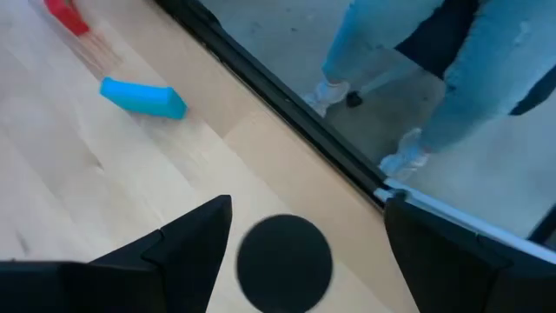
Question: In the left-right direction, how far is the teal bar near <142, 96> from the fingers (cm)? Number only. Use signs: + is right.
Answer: -12.3

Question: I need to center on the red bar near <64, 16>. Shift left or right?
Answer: left

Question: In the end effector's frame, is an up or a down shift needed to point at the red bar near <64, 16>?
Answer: up

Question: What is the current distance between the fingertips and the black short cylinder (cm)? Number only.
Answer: 3.6

